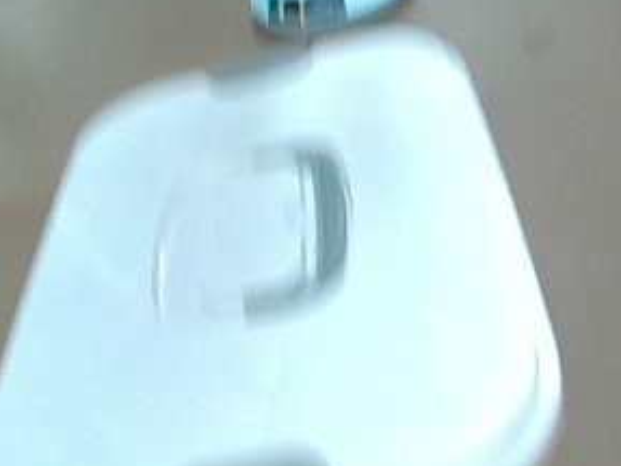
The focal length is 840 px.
The distance from the surface at [113, 9] to the surface at [55, 406] is 83.8 centimetres.
In the depth comparison of the surface at [291, 126] and the box @ [278, 319], the closer one is the box @ [278, 319].
A straight line from the surface at [100, 367] to the box @ [278, 319] would be 7.8 centimetres long.
The z-distance from the camera to the surface at [293, 163] is 43.1 centimetres.
